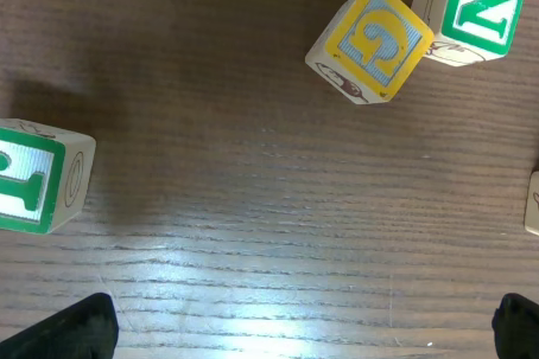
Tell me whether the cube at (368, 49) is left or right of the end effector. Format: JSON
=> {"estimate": "right"}
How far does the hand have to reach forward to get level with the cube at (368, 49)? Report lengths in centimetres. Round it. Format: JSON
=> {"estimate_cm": 7}
